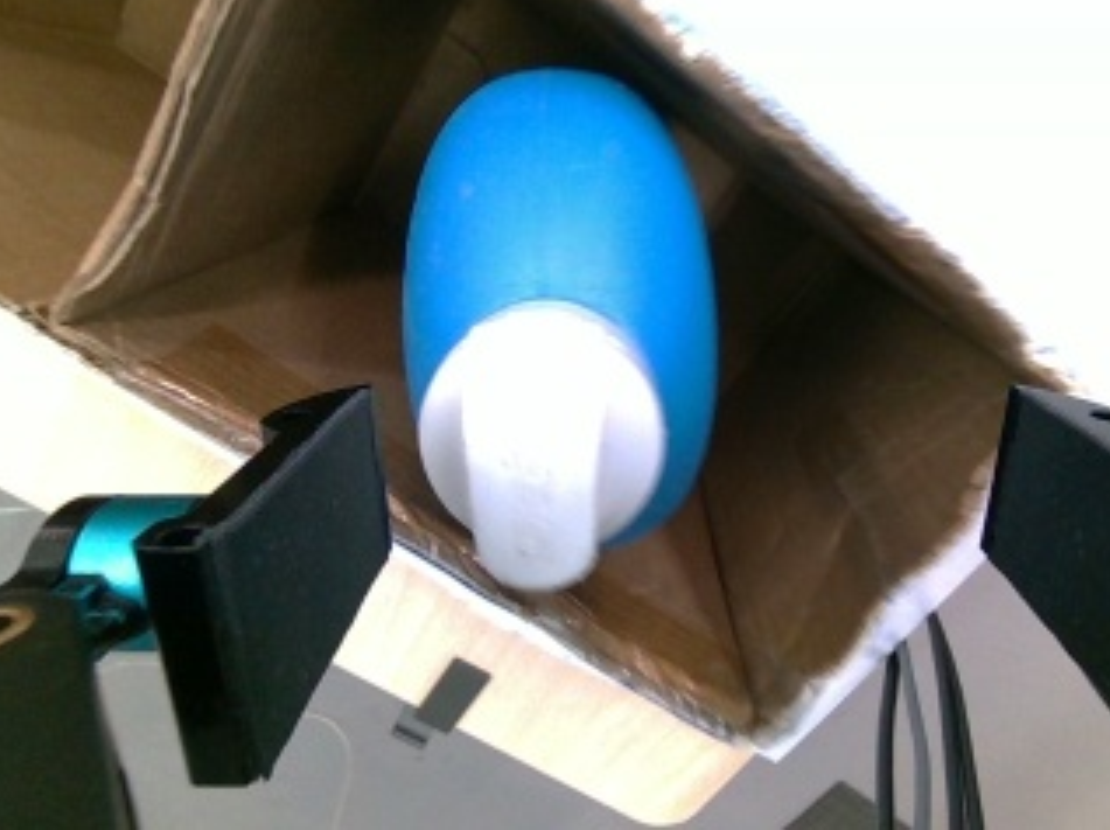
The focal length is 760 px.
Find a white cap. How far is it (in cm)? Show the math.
Pixel: (537, 453)
Endpoints: (476, 325), (610, 539)
Size in pixels = √((610 - 476)² + (539 - 325)²) = 252 px
True size ≈ 3.4 cm
Depth = focal length · true size / size in pixels = 760 · 3.4 / 252 = 10.3 cm
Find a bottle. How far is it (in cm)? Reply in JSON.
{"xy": [565, 267], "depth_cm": 10.9}
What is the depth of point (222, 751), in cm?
6.9
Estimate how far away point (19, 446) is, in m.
0.32
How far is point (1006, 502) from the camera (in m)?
0.10
